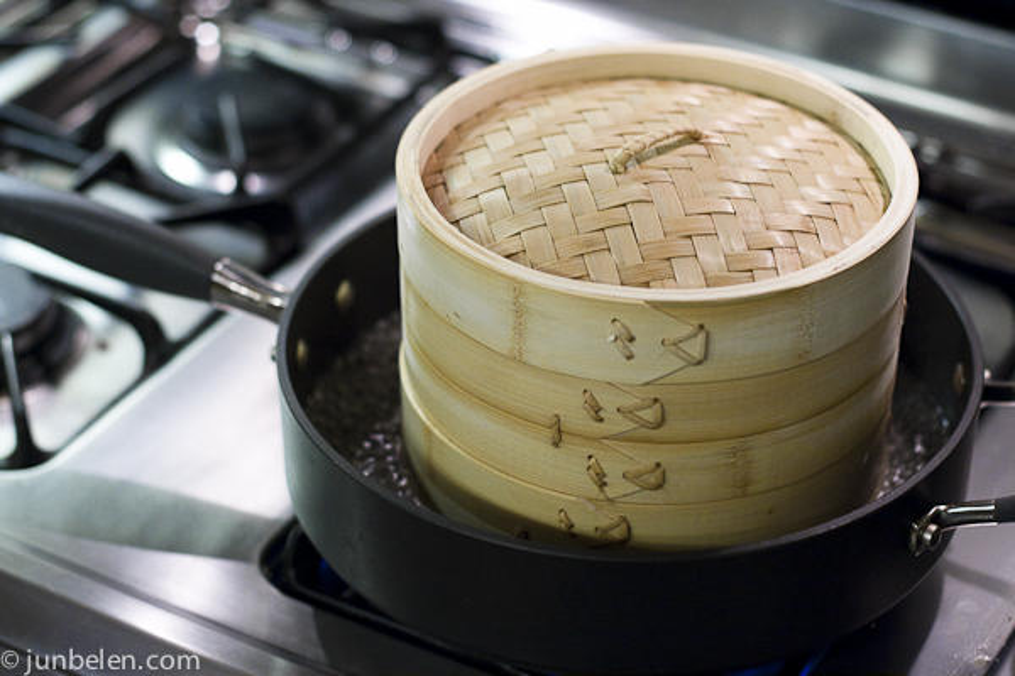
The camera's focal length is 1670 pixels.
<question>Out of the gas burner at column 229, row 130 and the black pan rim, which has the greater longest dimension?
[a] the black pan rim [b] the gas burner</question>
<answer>[a] the black pan rim</answer>
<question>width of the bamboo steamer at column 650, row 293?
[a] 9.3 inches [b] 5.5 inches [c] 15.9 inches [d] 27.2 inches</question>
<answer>[a] 9.3 inches</answer>
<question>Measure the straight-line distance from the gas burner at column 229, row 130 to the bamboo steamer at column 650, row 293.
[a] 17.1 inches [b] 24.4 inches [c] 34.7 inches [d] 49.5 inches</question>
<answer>[b] 24.4 inches</answer>
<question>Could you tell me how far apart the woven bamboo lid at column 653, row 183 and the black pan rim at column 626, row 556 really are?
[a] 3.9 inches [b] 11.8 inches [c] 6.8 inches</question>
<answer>[c] 6.8 inches</answer>
